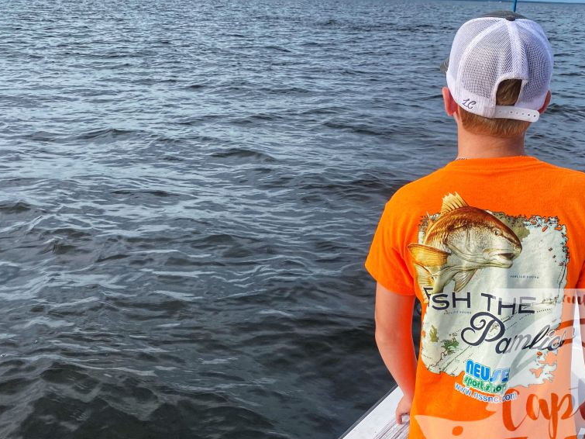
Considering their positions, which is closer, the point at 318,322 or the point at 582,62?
the point at 318,322

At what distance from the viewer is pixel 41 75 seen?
19.4m

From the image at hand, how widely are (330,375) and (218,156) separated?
21.4 feet

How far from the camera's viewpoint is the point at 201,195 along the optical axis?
28.7ft

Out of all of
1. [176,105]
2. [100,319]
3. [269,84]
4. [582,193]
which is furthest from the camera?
[269,84]

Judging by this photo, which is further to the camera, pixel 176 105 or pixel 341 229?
pixel 176 105

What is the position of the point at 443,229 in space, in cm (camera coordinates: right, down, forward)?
(37, 2, 148)

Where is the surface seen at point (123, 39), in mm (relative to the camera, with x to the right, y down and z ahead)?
(-8874, -9514, 32511)

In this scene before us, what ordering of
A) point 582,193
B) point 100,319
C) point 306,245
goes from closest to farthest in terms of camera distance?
point 582,193
point 100,319
point 306,245

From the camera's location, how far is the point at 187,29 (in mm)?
41776

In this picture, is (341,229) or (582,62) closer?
(341,229)

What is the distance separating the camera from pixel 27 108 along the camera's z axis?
14425 millimetres

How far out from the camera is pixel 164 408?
181 inches

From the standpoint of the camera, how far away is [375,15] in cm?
7370

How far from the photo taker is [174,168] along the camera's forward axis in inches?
398

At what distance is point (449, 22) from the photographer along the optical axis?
6054 cm

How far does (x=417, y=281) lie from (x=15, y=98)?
16123mm

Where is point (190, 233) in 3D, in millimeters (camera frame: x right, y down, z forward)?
(-1220, 169, 7414)

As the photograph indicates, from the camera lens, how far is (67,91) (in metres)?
17.0

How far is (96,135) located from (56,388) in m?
8.06

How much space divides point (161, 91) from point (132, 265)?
12.0m

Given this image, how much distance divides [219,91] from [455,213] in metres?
17.0

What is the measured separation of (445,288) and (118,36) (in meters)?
35.8
